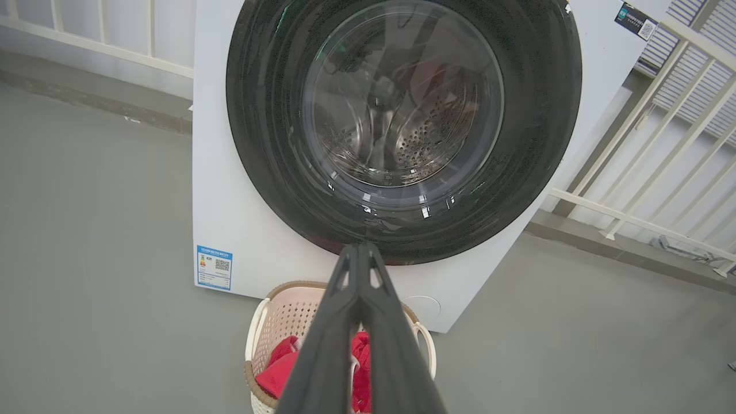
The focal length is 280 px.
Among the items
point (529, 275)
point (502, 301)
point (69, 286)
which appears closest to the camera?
point (69, 286)

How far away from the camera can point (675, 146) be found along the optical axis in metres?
1.023

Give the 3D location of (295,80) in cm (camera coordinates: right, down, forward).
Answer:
(-9.1, -15.5, 36.4)

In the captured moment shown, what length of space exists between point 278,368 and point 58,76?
4.215 ft

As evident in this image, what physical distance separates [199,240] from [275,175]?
7.68 inches

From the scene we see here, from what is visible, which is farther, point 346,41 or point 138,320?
point 138,320

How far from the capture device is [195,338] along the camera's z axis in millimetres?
447

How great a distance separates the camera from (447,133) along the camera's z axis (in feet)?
1.380

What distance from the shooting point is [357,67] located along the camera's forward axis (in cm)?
37.8

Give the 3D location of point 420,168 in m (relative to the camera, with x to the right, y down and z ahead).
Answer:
(0.088, -0.050, 0.451)

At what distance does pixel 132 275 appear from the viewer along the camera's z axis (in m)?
0.495

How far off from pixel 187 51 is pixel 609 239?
185.2 centimetres

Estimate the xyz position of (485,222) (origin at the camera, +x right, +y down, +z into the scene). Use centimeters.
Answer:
(18.5, 3.6, 43.2)

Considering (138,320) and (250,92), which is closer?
(250,92)

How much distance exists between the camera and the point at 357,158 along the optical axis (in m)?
0.444

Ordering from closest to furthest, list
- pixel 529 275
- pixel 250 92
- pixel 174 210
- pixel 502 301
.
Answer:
pixel 250 92, pixel 174 210, pixel 502 301, pixel 529 275

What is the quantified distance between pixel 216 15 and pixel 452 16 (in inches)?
11.03

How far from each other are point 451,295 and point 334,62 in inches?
18.79

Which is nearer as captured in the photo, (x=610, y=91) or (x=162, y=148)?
(x=610, y=91)

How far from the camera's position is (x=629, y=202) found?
1136 millimetres

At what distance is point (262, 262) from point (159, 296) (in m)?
0.187

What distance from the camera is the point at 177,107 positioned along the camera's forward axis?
3.263ft

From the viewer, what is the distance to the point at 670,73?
0.912m
